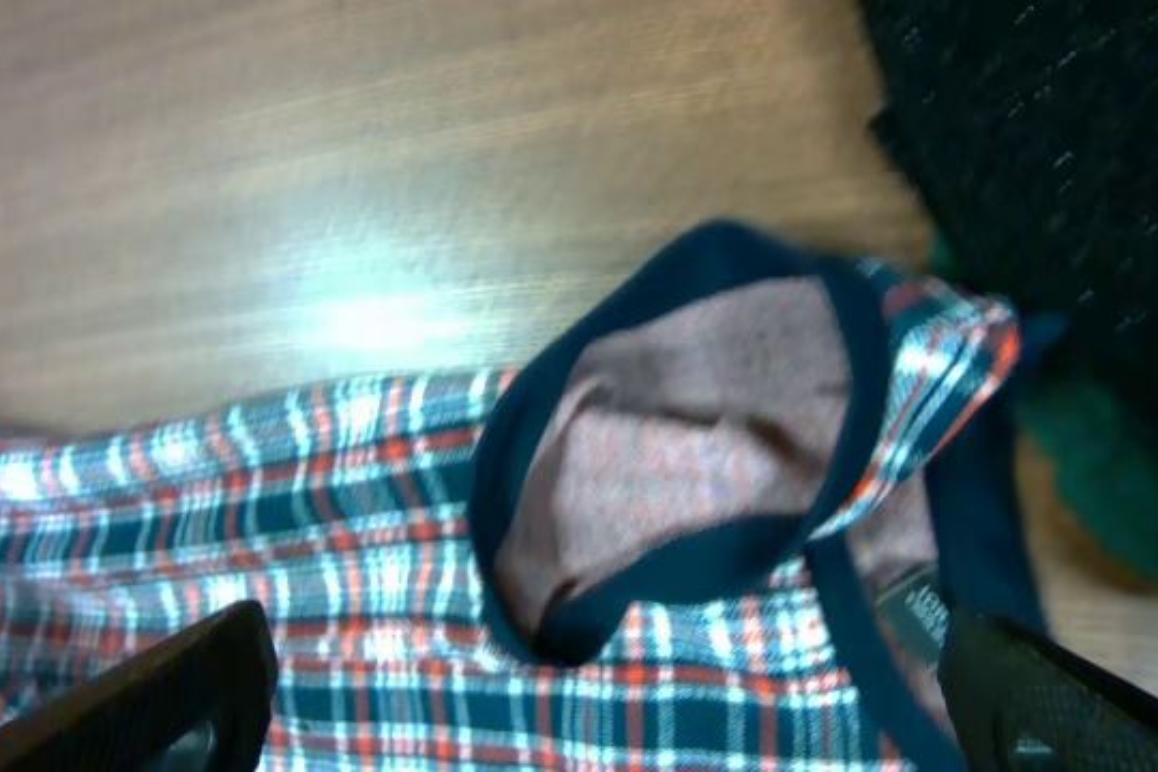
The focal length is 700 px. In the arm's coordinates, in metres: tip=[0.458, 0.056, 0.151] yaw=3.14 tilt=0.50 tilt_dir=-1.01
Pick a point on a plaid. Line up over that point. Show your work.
Plaid: pixel (284, 500)
Going straight down, the gripper lands at: (748, 480)
Error right in the image ≈ -0.205 m
Error up in the image ≈ -0.020 m
Image right, in the arm's axes = (cos(yaw), sin(yaw)) = (cos(3.14), sin(3.14)) = (-1.000, 0.002)
Image up, in the arm's axes = (-sin(yaw), cos(yaw)) = (-0.002, -1.000)
Move = error right × image right + error up × image up = -0.205 × (-1.000, 0.002) + (-0.020) × (-0.002, -1.000) = (0.205, 0.020) m
Target = tip + move = (0.458, 0.056) + (0.205, 0.020) = (0.663, 0.076) m
Length of the move = √(0.205² + 0.020²) = 0.206 m
Lined up to begin with (within 0.02 m)? 0.206 ≥ 0.02, so no
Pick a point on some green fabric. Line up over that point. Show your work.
Green fabric: pixel (1137, 502)
Going straight down, the gripper lands at: (748, 480)
Error right in the image ≈ 0.115 m
Error up in the image ≈ -0.001 m
Image right, in the arm's axes = (cos(yaw), sin(yaw)) = (cos(3.14), sin(3.14)) = (-1.000, 0.002)
Image up, in the arm's axes = (-sin(yaw), cos(yaw)) = (-0.002, -1.000)
Move = error right × image right + error up × image up = 0.115 × (-1.000, 0.002) + (-0.001) × (-0.002, -1.000) = (-0.115, 0.001) m
Target = tip + move = (0.458, 0.056) + (-0.115, 0.001) = (0.343, 0.057) m
Length of the move = √((-0.115)² + 0.001²) = 0.115 m
Lined up to begin with (within 0.02 m)? 0.115 ≥ 0.02, so no
